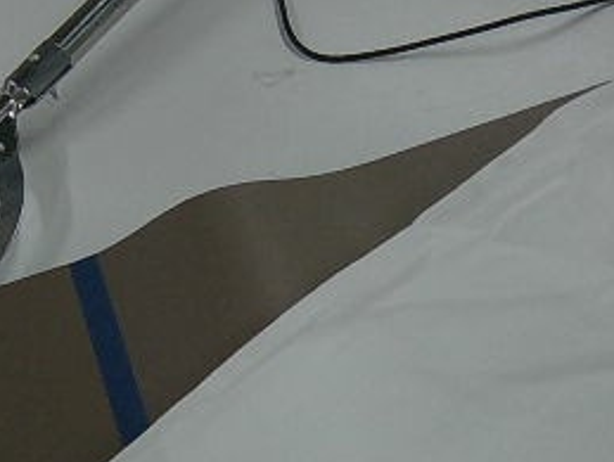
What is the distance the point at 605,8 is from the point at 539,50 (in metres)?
0.05

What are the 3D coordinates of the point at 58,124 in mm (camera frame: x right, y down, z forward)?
(-130, -55, 576)

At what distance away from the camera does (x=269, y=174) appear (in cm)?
54.0

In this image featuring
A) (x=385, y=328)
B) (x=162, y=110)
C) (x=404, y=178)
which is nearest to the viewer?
(x=385, y=328)

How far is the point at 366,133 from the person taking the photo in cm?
55.2

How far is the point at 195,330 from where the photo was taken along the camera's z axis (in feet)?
1.15

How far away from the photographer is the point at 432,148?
1.313ft

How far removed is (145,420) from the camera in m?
0.33

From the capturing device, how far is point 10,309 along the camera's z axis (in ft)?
1.20

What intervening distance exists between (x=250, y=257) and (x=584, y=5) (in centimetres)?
30.9

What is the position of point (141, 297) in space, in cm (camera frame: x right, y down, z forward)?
(-5.5, 2.2, 36.2)

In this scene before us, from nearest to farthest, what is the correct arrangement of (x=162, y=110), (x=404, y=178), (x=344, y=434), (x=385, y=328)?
(x=344, y=434), (x=385, y=328), (x=404, y=178), (x=162, y=110)

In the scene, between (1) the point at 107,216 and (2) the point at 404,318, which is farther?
(1) the point at 107,216

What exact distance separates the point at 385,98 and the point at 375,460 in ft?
0.94

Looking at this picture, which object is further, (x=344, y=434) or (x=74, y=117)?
(x=74, y=117)

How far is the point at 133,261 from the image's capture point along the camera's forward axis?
372 mm

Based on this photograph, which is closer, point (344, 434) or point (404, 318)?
point (344, 434)

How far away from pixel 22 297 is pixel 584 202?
0.621 feet

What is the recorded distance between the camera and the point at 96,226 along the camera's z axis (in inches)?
20.73

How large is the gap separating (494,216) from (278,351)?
0.284ft

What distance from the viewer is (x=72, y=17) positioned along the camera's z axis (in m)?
0.58

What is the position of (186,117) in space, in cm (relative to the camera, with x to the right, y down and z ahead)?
(-6.2, -5.8, 57.1)

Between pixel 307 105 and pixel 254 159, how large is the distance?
4.4cm
